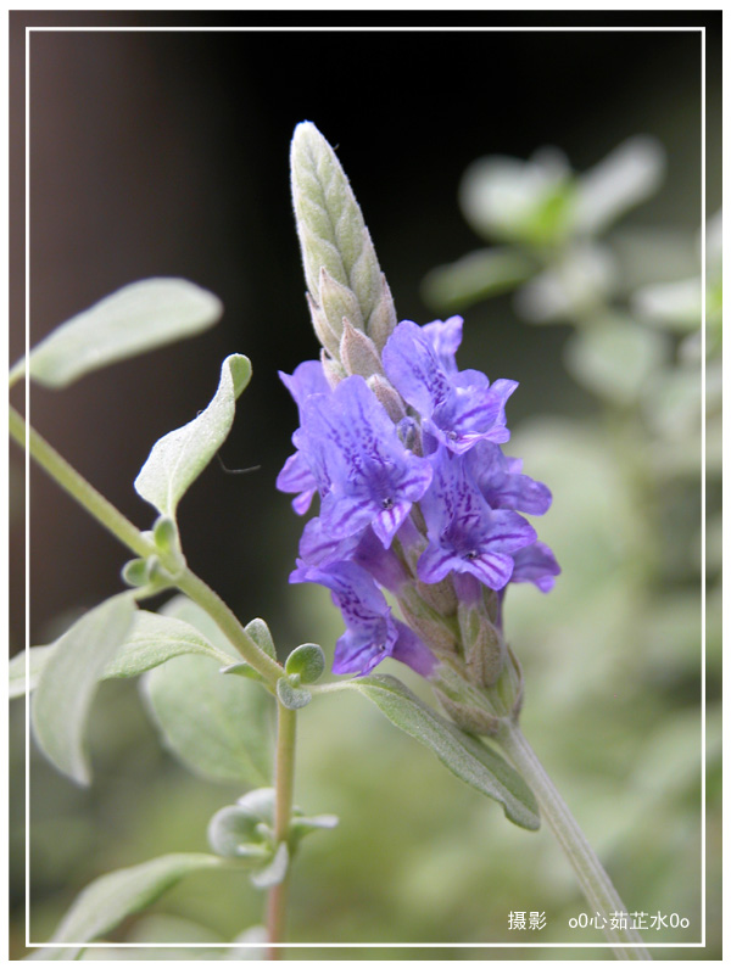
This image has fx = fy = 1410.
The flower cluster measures 2.6 cm across.
